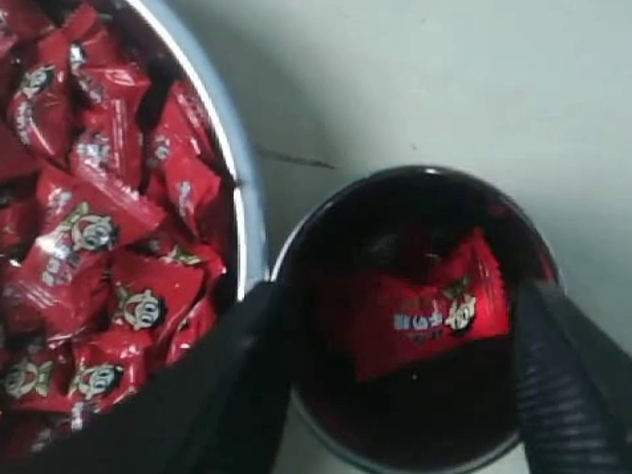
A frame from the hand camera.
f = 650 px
| hand lateral shift for the red candy at (7, 159) (millimetres) | 122 left |
| the red candy at (7, 159) distance from lens (millimetres) | 204 |
